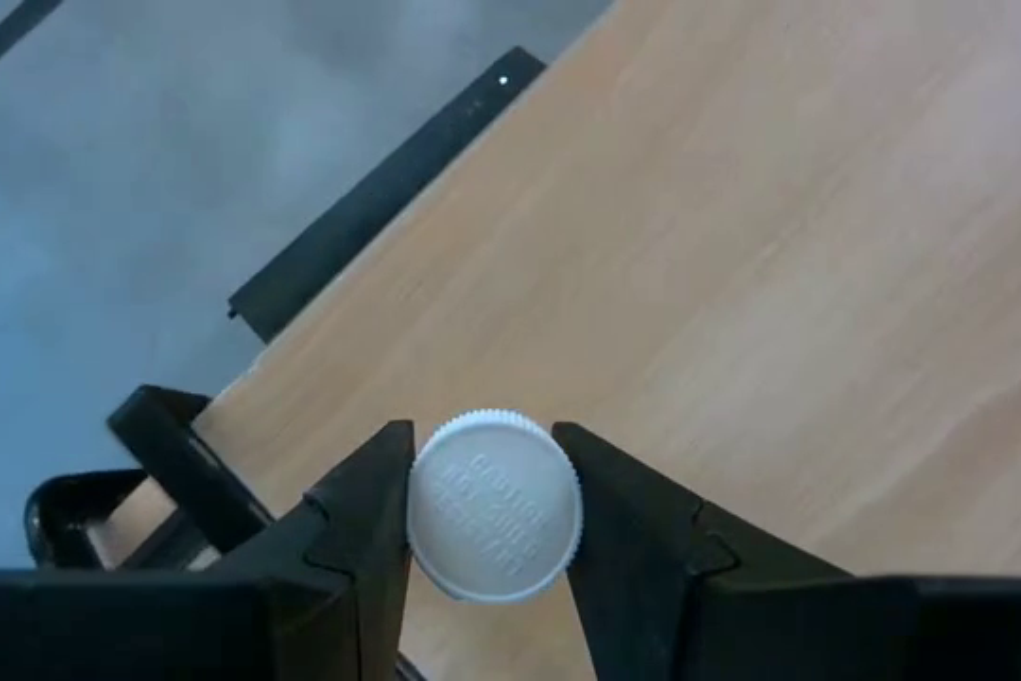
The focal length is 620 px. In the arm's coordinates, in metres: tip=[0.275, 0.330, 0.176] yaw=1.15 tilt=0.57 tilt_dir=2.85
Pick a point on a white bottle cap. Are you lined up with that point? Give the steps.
White bottle cap: pixel (494, 488)
Where the gripper would land: (493, 452)
Gap right in the picture ~ -0.001 m
Gap up in the picture ~ -0.006 m
Picture right, in the arm's axes = (cos(yaw), sin(yaw)) = (cos(1.15), sin(1.15)) = (0.408, 0.913)
Picture up, in the arm's axes = (-sin(yaw), cos(yaw)) = (-0.913, 0.408)
Move = gap right * picture right + gap up * picture up = -0.001 * (0.408, 0.913) + (-0.006) * (-0.913, 0.408) = (0.005, -0.003) m
Goal = tip + move = (0.275, 0.330) + (0.005, -0.003) = (0.280, 0.327) m
Distance to move = sqrt(0.005**2 + (-0.003)**2) = 0.006 m
Lined up (within 0.02 m)? 0.006 < 0.02, so yes
